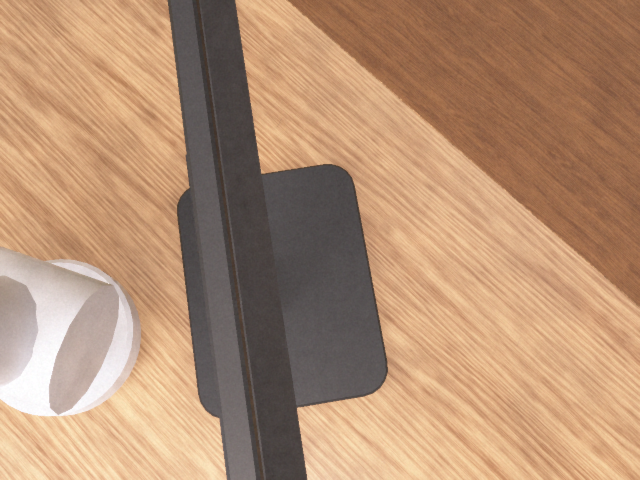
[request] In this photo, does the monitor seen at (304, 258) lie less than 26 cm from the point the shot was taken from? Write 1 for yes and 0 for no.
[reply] 0
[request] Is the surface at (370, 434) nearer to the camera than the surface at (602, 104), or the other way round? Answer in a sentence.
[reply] Between the surface at (602, 104) and the surface at (370, 434), the one that comes first in depth is the surface at (370, 434).
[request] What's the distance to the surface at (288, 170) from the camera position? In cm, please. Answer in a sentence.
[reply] Measured from the camera, the surface at (288, 170) is 65.9 cm away.
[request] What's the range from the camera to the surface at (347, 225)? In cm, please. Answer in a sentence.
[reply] The camera sees the surface at (347, 225) at a depth of 64.5 cm.
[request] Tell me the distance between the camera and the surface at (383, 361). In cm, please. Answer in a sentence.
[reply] Seen from the camera, the surface at (383, 361) lies at a depth of 61.4 cm.
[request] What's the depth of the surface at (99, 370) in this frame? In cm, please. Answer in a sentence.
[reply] By my estimate, the surface at (99, 370) is 57.0 cm from the camera.
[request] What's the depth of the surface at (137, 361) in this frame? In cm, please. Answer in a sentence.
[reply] The estimated depth of the surface at (137, 361) from the camera is 62.4 cm.
